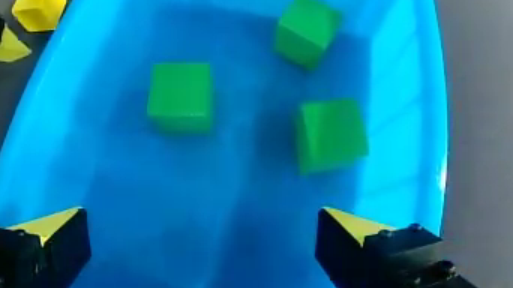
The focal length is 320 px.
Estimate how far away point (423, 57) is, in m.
0.12
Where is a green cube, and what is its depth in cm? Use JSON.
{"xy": [182, 90], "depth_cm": 15.4}
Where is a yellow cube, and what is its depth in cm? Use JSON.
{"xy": [39, 6], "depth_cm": 20.2}
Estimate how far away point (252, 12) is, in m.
0.20
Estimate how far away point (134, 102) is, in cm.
18.7
